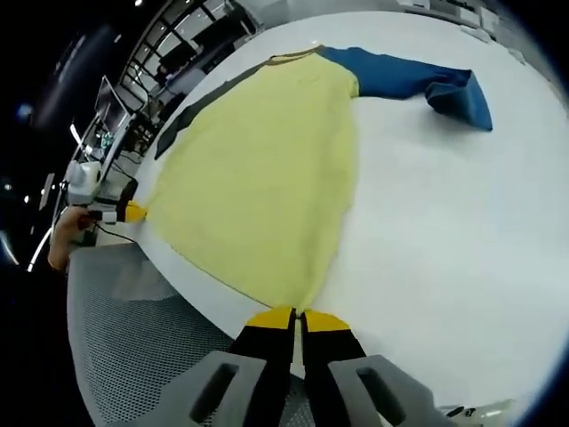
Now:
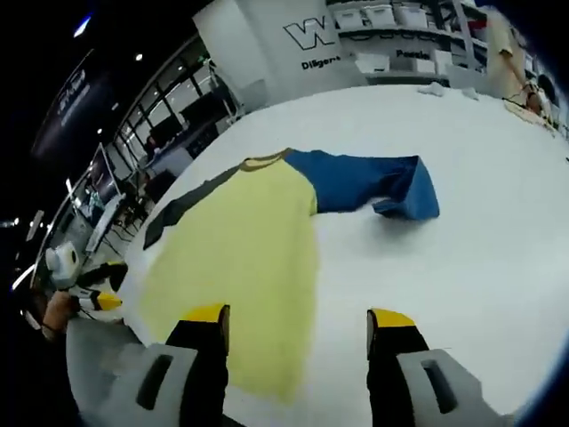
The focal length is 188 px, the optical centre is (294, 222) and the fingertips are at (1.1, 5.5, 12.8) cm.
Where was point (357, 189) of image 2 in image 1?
[404, 82]
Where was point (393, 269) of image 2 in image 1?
[447, 166]
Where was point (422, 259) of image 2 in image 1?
[478, 163]
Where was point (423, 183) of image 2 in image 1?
[478, 93]
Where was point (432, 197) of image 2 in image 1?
[486, 109]
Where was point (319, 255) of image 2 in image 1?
[360, 135]
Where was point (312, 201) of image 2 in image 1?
[352, 85]
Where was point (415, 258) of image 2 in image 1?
[470, 160]
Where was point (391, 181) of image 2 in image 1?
[443, 79]
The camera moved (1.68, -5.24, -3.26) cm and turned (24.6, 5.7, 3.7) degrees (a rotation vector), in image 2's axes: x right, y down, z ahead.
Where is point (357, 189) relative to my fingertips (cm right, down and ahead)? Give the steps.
Same point in image 1: (404, 82)
Lens distortion: too large to triangulate
Depth by eye ≈ 26.1 cm
Right of the camera ≈ 9.2 cm
Down from the camera ≈ -4.7 cm
From the fingertips = (right, down, depth) − fingertips = (9.2, -4.7, 26.1) − (1.1, 5.5, 12.8) = (8.1, -10.2, 13.3) cm
Would closing now pinch that exact spot? no
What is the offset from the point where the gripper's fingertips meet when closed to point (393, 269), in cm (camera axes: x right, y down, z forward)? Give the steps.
Same point in image 1: (447, 166)
Lens distortion: too large to triangulate
Depth by eye ≈ 17.7 cm
Right of the camera ≈ 10.5 cm
Down from the camera ≈ 5.0 cm
From the fingertips = (right, down, depth) − fingertips = (10.5, 5.0, 17.7) − (1.1, 5.5, 12.8) = (9.4, -0.5, 4.9) cm
Would closing now pinch that exact spot? no
